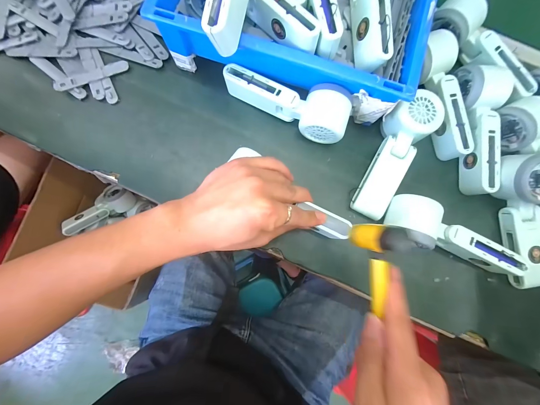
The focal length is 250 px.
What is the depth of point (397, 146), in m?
0.293
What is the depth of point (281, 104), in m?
0.296
